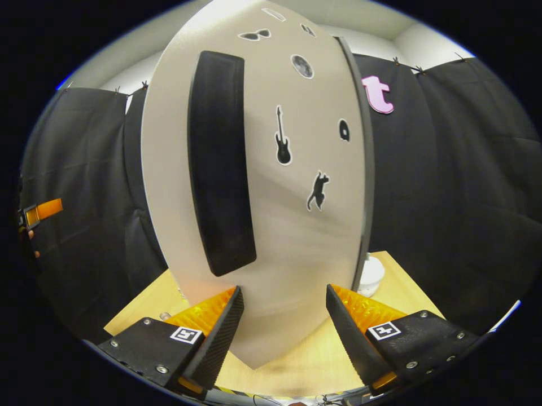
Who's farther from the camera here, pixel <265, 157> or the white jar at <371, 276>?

the white jar at <371, 276>

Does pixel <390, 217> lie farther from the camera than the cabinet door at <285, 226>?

yes

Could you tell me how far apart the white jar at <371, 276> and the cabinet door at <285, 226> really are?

around 0.183 meters

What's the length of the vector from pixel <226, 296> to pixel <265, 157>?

around 0.111 meters

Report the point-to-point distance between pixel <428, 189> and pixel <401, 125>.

around 0.194 meters

